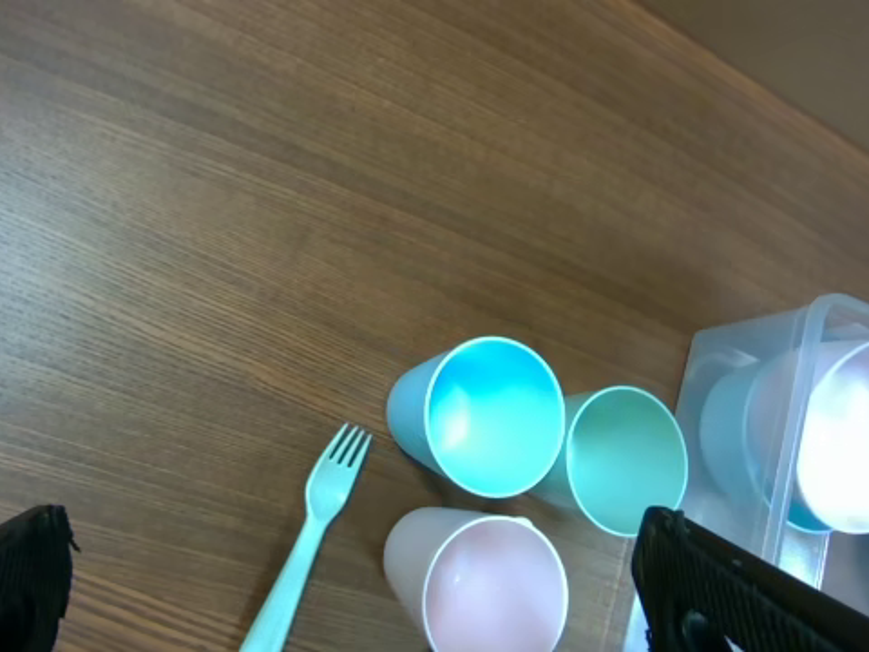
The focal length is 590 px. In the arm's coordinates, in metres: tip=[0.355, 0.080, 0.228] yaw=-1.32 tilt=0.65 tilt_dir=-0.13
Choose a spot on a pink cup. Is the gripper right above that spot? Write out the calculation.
Pink cup: pixel (473, 567)
Spot straight below the gripper: (235, 446)
Offset right in the image ≈ 0.113 m
Offset up in the image ≈ -0.057 m
Image right, in the arm's axes = (cos(yaw), sin(yaw)) = (cos(-1.32), sin(-1.32)) = (0.248, -0.969)
Image up, in the arm's axes = (-sin(yaw), cos(yaw)) = (0.969, 0.248)
Move = offset right × image right + offset up × image up = 0.113 × (0.248, -0.969) + (-0.057) × (0.969, 0.248) = (-0.027, -0.124) m
New position = tip + move = (0.355, 0.080) + (-0.027, -0.124) = (0.328, -0.044) m
Length of the move = √((-0.027)² + (-0.124)²) = 0.127 m
Lined up (within 0.02 m)? 0.127 ≥ 0.02, so no
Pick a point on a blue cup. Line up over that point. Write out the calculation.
Blue cup: pixel (477, 401)
Spot straight below the gripper: (235, 446)
Offset right in the image ≈ 0.139 m
Offset up in the image ≈ 0.027 m
Image right, in the arm's axes = (cos(yaw), sin(yaw)) = (cos(-1.32), sin(-1.32)) = (0.248, -0.969)
Image up, in the arm's axes = (-sin(yaw), cos(yaw)) = (0.969, 0.248)
Move = offset right × image right + offset up × image up = 0.139 × (0.248, -0.969) + 0.027 × (0.969, 0.248) = (0.061, -0.128) m
New position = tip + move = (0.355, 0.080) + (0.061, -0.128) = (0.416, -0.048) m
Length of the move = √(0.061² + (-0.128)²) = 0.142 m
Already lined up (within 0.02 m)? 0.142 ≥ 0.02, so no
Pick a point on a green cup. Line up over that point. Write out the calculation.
Green cup: pixel (618, 473)
Spot straight below the gripper: (235, 446)
Offset right in the image ≈ 0.211 m
Offset up in the image ≈ -0.014 m
Image right, in the arm's axes = (cos(yaw), sin(yaw)) = (cos(-1.32), sin(-1.32)) = (0.248, -0.969)
Image up, in the arm's axes = (-sin(yaw), cos(yaw)) = (0.969, 0.248)
Move = offset right × image right + offset up × image up = 0.211 × (0.248, -0.969) + (-0.014) × (0.969, 0.248) = (0.039, -0.208) m
New position = tip + move = (0.355, 0.080) + (0.039, -0.208) = (0.394, -0.128) m
Length of the move = √(0.039² + (-0.208)²) = 0.212 m
Already lined up (within 0.02 m)? 0.212 ≥ 0.02, so no
